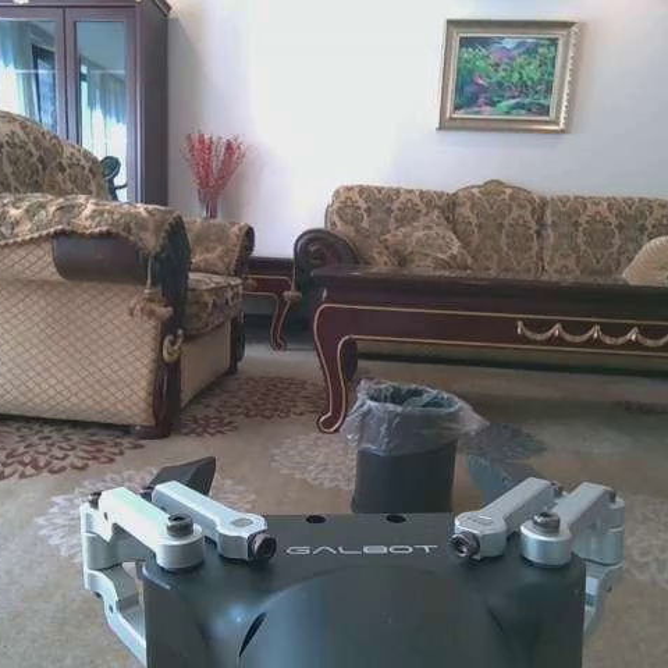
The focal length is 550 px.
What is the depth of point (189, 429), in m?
1.672
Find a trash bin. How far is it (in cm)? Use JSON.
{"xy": [404, 430], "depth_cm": 108.4}
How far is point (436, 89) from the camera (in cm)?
338.1
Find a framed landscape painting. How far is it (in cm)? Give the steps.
Position in the image: (505, 68)
Endpoints: (443, 73), (570, 77)
Size in the image = sqrt((570 - 443)**2 + (77 - 73)**2) = 127 px
Real size ~ 76.4 cm
Distance = focal length * real size / size in the image = 550 * 76.4 / 127 = 330.9 cm
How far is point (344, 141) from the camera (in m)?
3.492
